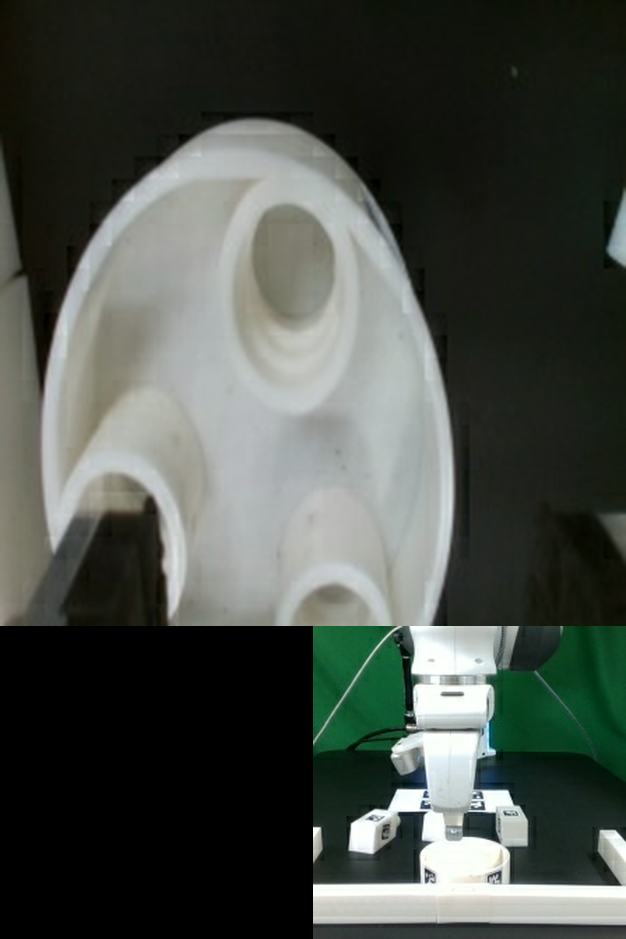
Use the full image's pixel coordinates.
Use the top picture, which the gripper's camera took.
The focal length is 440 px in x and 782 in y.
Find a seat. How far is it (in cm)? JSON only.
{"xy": [253, 420], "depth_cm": 12.7}
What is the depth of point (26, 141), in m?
0.122
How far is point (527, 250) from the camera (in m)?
0.128
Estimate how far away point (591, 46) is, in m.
0.118
